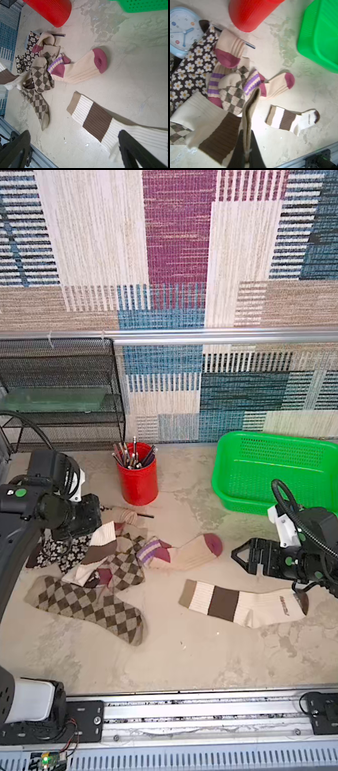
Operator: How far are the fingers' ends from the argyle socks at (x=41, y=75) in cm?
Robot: The gap is 31.8 centimeters.
